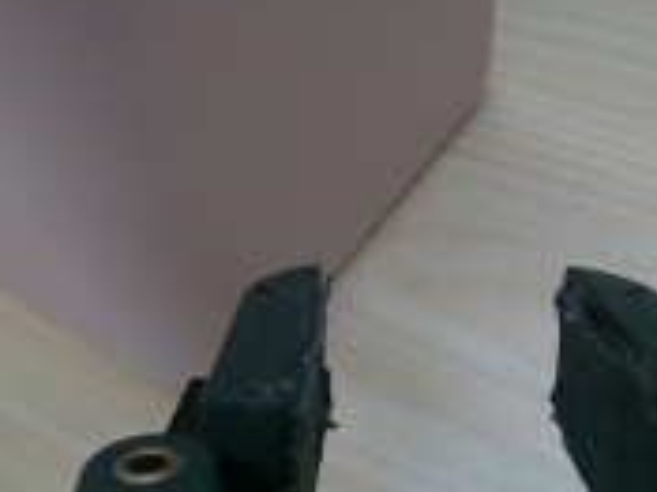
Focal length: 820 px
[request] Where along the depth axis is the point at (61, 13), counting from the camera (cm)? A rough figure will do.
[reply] 12 cm
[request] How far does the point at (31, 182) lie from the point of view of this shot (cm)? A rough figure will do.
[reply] 15 cm
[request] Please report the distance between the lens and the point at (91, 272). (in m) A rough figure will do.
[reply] 0.17 m
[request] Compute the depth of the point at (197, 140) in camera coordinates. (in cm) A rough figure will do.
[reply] 15 cm
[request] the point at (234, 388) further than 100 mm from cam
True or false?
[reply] false
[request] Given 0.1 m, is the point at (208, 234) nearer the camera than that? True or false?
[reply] false
